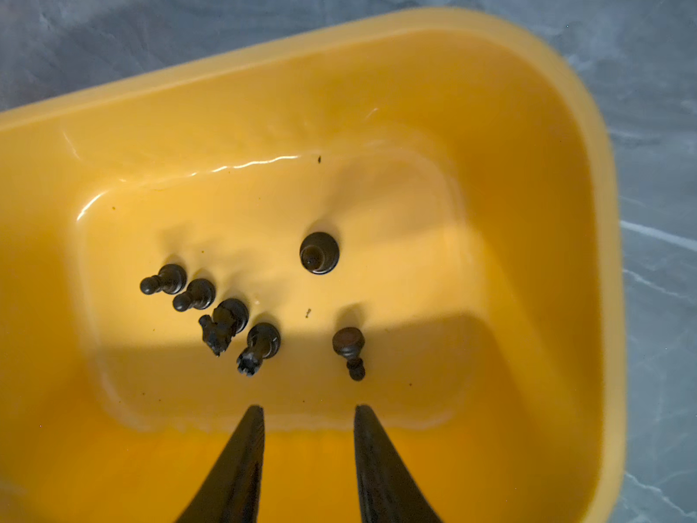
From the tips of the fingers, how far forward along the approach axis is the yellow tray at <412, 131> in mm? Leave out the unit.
76

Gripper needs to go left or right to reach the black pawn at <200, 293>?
left

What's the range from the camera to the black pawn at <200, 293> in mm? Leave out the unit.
153

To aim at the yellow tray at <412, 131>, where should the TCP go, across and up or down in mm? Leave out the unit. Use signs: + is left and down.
[-48, -74]

